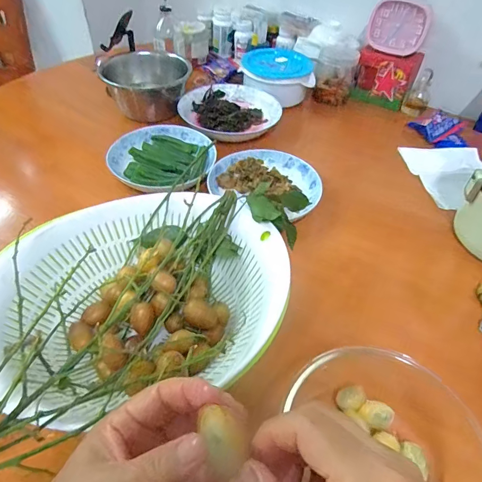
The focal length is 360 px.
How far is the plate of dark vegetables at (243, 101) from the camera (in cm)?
74.2
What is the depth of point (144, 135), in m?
0.59
